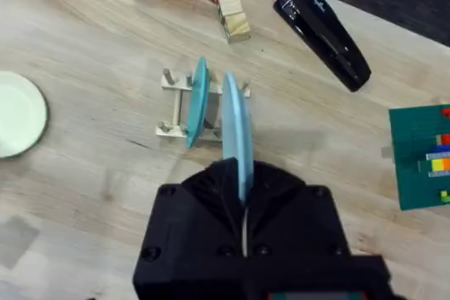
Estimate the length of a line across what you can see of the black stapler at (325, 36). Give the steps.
Physical size ≈ 5.8 cm
Opposite edges: (312, 49), (340, 23)
Size in pixels = sqrt((340 - 312)^2 + (49 - 23)^2) = 38 px
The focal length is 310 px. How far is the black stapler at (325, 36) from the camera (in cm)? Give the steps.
Distance = focal length * physical size / size in pixels = 310 * 5.8 / 38 = 47.3 cm
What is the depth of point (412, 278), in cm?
47.8
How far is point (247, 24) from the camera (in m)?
0.429
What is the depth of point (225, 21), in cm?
42.8
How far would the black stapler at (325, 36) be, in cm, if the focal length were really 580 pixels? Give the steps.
Distance = focal length * physical size / size in pixels = 580 * 5.8 / 38 = 88.5 cm
